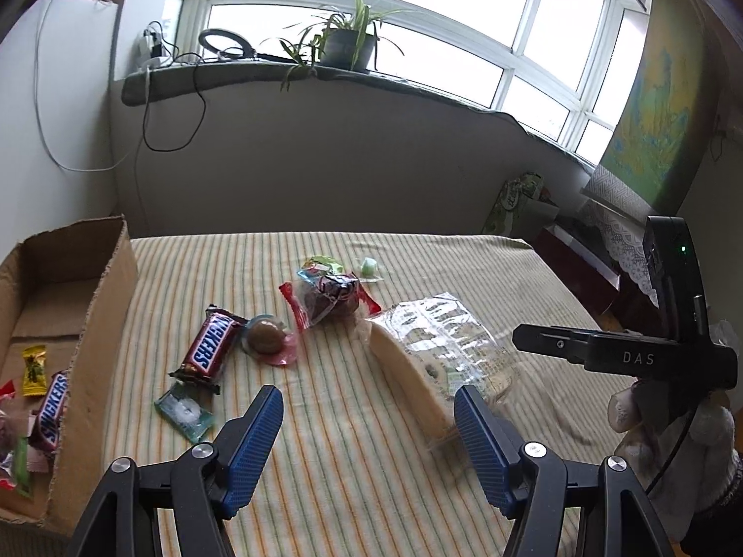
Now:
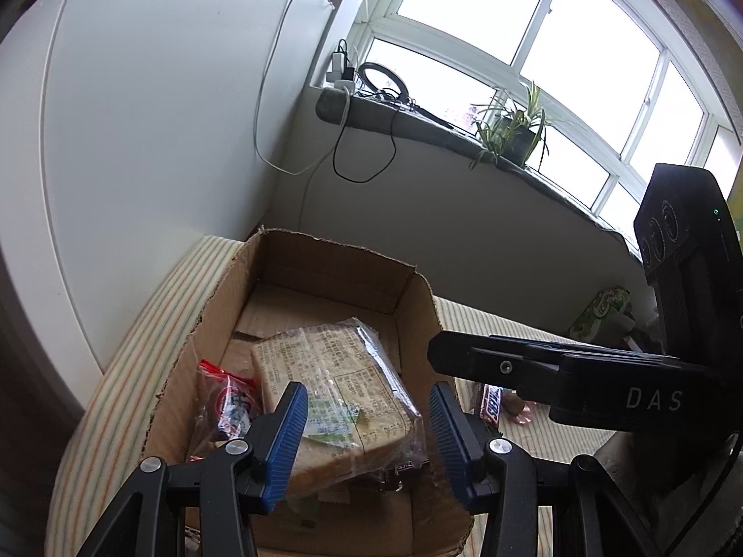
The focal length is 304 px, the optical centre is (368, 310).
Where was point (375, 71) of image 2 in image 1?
[214, 36]
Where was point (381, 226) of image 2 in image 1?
[217, 182]
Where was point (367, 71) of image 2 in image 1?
[208, 39]
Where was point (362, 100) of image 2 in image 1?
[162, 71]
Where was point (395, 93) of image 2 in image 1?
[238, 50]
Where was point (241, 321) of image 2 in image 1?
[17, 327]
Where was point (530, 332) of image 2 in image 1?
[347, 238]
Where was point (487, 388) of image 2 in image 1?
[207, 326]
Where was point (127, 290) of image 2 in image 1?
out of view
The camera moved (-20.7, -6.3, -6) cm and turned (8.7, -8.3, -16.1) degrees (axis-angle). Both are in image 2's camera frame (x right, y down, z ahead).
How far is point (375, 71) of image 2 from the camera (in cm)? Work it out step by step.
Same point in image 1: (214, 36)
Lens distortion: too large to triangulate
Depth by eye ≈ 96.6 cm
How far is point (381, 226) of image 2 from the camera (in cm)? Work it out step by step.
Same point in image 1: (217, 182)
Lens distortion: too large to triangulate
Depth by eye ≈ 73.4 cm
